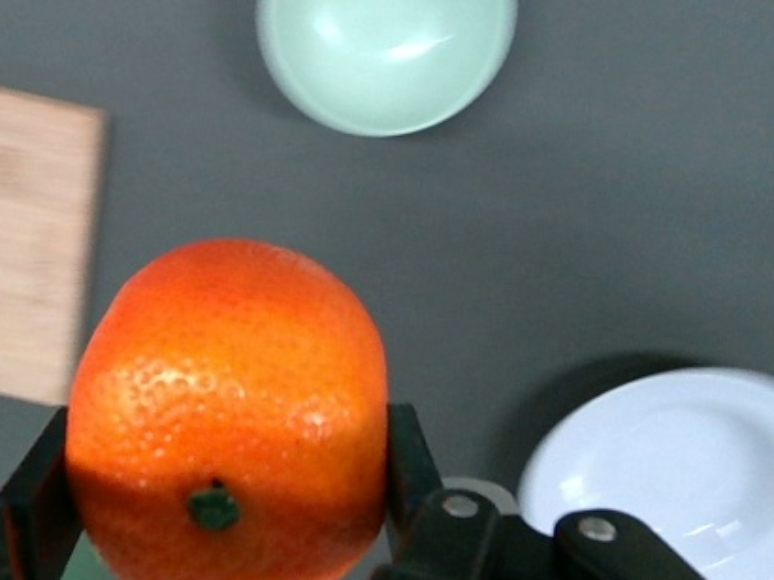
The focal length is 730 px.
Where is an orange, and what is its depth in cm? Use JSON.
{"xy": [228, 407], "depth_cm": 13.1}
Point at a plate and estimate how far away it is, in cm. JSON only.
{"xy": [722, 458], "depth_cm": 53.3}
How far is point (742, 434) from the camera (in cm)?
51.9
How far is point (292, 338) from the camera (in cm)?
13.9
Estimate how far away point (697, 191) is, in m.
0.476
